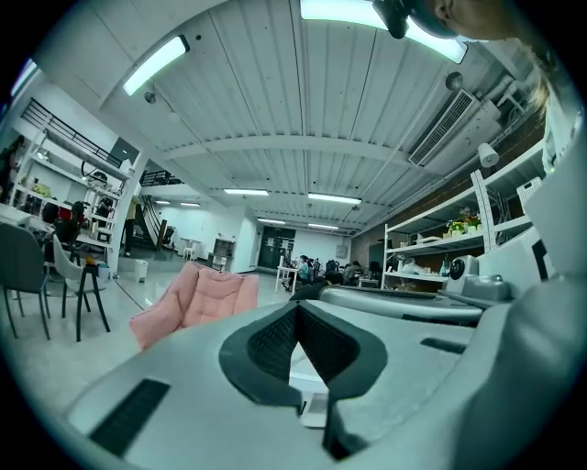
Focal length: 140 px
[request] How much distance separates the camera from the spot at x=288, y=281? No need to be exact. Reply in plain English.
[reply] The distance between the lens and the spot at x=288, y=281 is 4.2 m.
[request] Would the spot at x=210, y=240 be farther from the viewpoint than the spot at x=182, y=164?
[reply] Yes
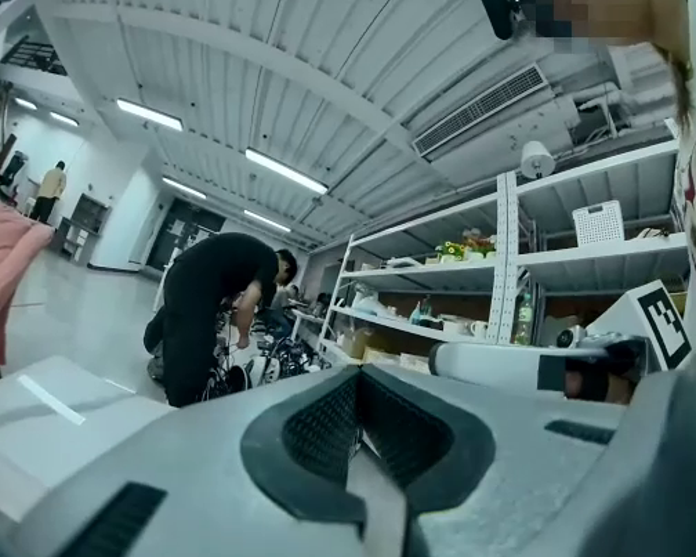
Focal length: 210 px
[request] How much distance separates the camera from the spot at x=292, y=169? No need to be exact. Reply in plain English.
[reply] The distance between the lens and the spot at x=292, y=169 is 2.5 m.
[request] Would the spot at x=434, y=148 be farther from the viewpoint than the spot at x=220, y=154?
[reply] No
